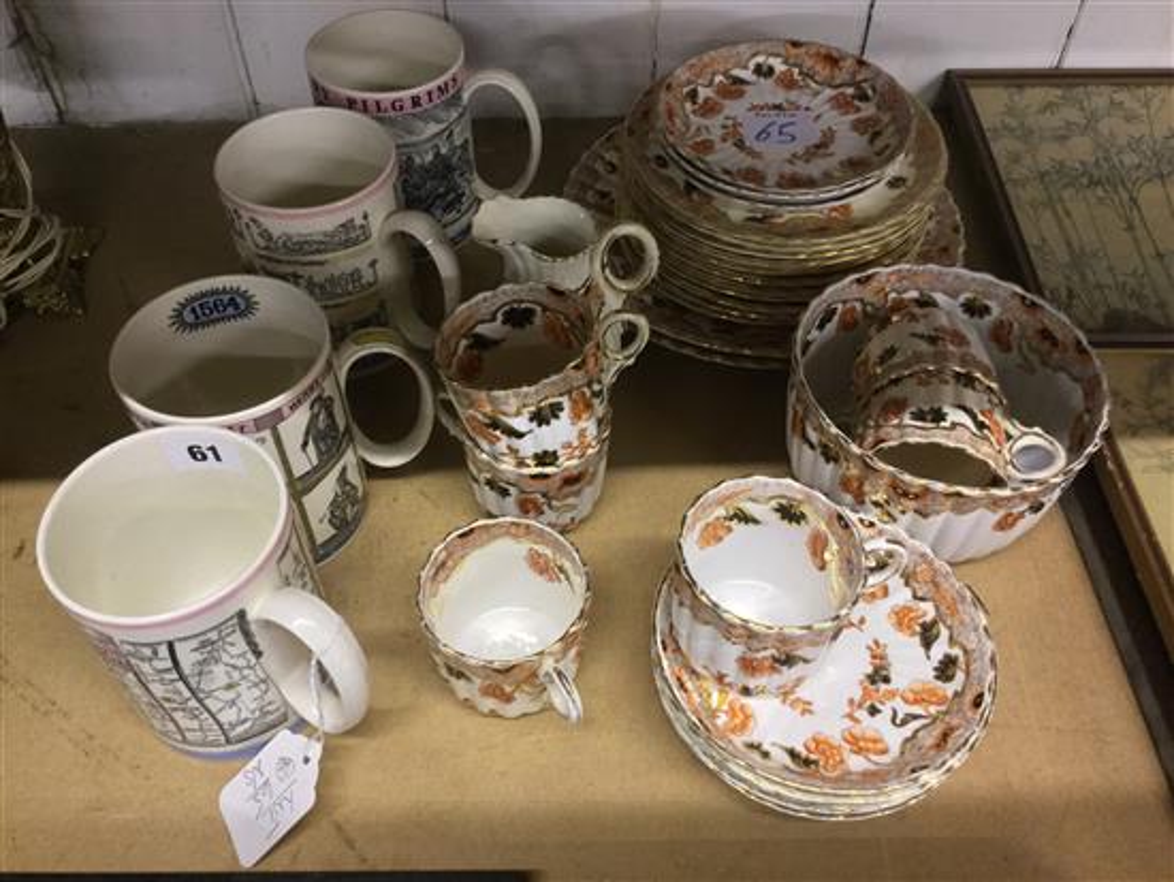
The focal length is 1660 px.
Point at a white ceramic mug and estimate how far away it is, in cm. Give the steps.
Position in the image: (199, 590)
Edges: (97, 453), (327, 731)
Apparent size = √((327 − 97)² + (731 − 453)²) = 361 px
Actual size ≈ 13.9 cm
Distance = focal length × actual size ÷ apparent size = 1660 × 13.9 ÷ 361 = 63.9 cm
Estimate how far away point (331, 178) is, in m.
0.780
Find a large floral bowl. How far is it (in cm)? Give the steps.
Position in the image: (1023, 372)
Edges: (788, 394), (1104, 415)
Apparent size = √((1104 − 788)² + (415 − 394)²) = 317 px
Actual size ≈ 13.9 cm
Distance = focal length × actual size ÷ apparent size = 1660 × 13.9 ÷ 317 = 72.8 cm
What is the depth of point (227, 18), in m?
0.874
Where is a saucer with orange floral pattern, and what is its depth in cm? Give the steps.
Position in the image: (846, 703)
Edges: (688, 742), (995, 656)
Apparent size = √((995 − 688)² + (742 − 656)²) = 319 px
Actual size ≈ 12.8 cm
Distance = focal length × actual size ÷ apparent size = 1660 × 12.8 ÷ 319 = 66.6 cm
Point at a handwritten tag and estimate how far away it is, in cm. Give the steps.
Position in the image: (270, 795)
Edges: (238, 857), (306, 737)
Apparent size = √((306 − 238)² + (857 − 737)²) = 138 px
Actual size ≈ 5.3 cm
Distance = focal length × actual size ÷ apparent size = 1660 × 5.3 ÷ 138 = 63.8 cm
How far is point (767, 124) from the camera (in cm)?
80.8
